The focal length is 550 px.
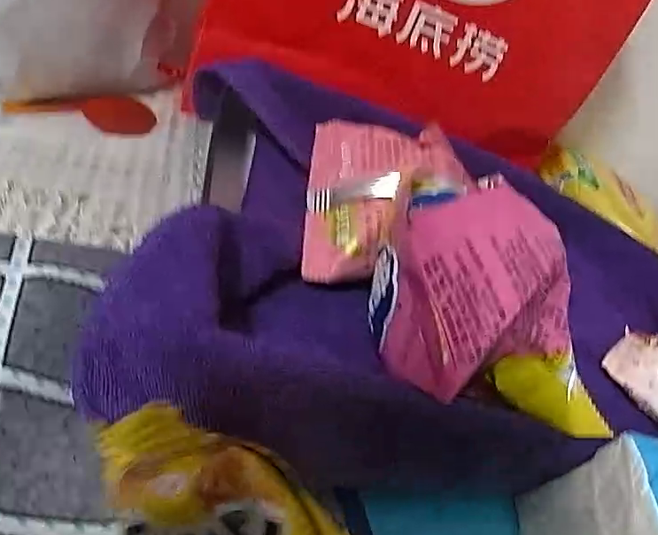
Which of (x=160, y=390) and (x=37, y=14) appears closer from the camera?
(x=160, y=390)

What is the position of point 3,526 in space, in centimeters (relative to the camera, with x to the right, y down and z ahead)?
(-7.4, 5.6, 9.8)

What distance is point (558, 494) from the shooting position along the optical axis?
0.505ft

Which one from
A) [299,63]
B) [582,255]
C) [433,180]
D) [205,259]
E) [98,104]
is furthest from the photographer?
[582,255]

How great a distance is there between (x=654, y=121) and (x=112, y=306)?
516 millimetres

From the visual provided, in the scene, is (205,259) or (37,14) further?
(37,14)

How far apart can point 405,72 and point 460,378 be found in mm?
222

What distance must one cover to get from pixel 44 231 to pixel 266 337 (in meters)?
0.091

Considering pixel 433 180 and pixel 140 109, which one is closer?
pixel 433 180

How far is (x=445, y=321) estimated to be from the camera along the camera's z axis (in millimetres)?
135

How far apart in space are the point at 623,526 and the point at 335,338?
0.109 meters

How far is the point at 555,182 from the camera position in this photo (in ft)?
1.196

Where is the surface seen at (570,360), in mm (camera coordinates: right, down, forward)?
(75, 24, 155)

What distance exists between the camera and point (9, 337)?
131mm

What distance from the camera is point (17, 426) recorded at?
0.382 ft

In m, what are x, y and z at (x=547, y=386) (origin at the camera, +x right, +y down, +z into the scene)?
(0.066, 0.032, 0.152)

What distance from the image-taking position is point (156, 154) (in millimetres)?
246

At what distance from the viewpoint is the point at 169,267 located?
13.2 centimetres

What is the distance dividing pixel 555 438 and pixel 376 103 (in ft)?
0.711

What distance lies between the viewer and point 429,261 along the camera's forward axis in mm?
149

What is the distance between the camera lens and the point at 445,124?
317 mm

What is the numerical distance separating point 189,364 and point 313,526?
0.046 metres

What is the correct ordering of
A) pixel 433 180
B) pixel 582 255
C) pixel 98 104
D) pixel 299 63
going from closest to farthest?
1. pixel 433 180
2. pixel 98 104
3. pixel 299 63
4. pixel 582 255
